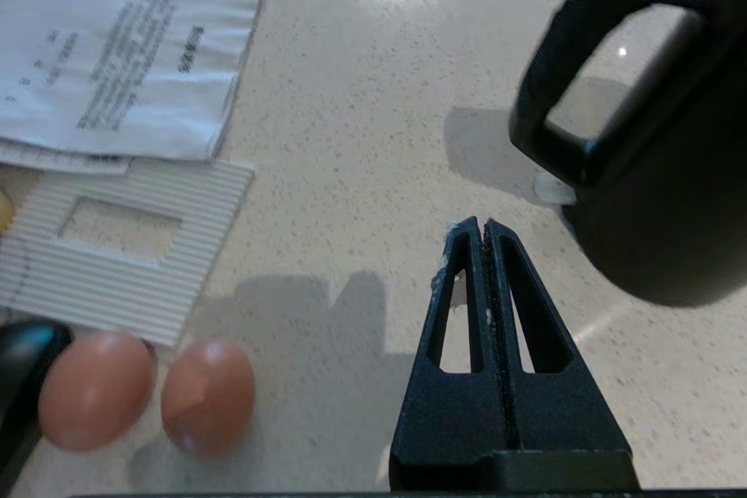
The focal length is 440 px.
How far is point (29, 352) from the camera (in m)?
0.236
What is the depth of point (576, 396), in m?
0.079
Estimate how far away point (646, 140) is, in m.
0.211
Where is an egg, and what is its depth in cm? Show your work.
Location: (207, 403)
Edge pixels: (204, 457), (211, 338)
Apparent size = sqrt((211 - 204)**2 + (457 - 338)**2) = 119 px
Real size ~ 5.9 cm
Depth = focal length * real size / apparent size = 440 * 5.9 / 119 = 21.8 cm
